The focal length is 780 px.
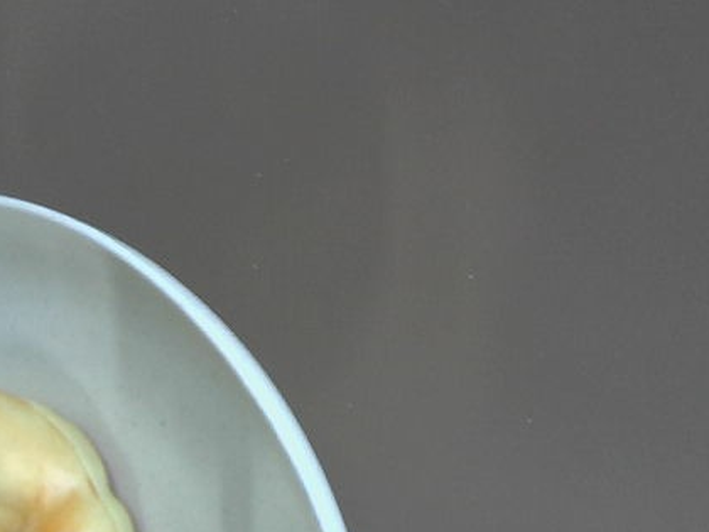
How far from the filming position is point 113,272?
0.182 meters

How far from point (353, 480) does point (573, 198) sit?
0.163 meters

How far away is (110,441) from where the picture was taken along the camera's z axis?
0.189 m

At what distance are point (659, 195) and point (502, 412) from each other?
11.1cm

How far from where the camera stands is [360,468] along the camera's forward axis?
363mm

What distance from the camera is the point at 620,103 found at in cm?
29.6

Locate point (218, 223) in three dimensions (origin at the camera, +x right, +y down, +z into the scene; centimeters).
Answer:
(-6.5, -2.0, 37.7)

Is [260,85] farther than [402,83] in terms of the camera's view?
Yes

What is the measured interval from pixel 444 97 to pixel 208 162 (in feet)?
0.398

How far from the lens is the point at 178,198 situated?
15.13 inches

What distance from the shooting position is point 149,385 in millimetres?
184

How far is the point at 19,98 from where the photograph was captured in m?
0.417

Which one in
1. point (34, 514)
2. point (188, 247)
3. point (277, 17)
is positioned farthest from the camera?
point (188, 247)

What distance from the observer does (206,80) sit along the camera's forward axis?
0.369 meters

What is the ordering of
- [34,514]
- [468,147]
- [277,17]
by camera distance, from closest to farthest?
[34,514] → [468,147] → [277,17]

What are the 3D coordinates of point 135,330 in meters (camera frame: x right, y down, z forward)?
(-0.051, 0.015, 0.183)

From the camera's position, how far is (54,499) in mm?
185

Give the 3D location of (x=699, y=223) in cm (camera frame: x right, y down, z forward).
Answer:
(13.0, -1.6, 29.2)

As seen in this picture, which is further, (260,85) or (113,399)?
(260,85)

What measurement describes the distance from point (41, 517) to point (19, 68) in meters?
0.300

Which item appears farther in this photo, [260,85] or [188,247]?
[188,247]

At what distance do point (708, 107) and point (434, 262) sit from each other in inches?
4.88

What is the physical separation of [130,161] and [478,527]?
0.240 metres
